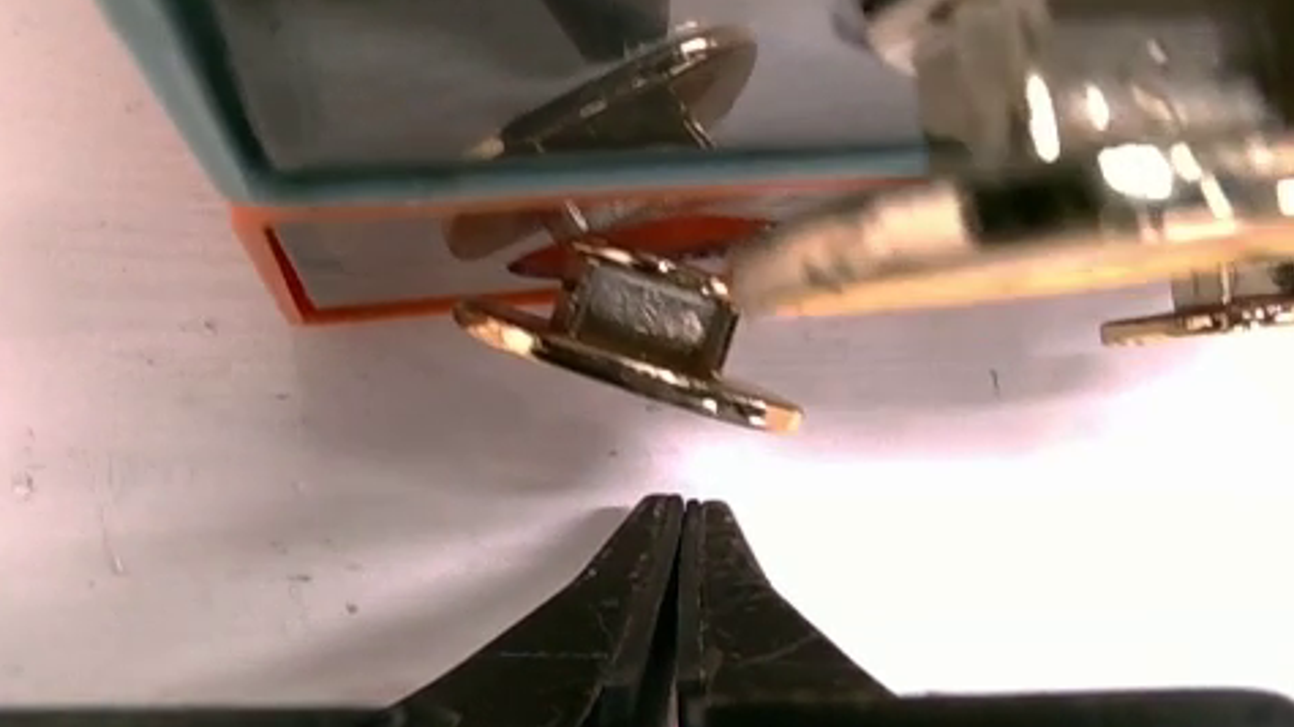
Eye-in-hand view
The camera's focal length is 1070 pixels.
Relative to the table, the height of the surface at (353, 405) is 0 in.
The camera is 6 in above the table.
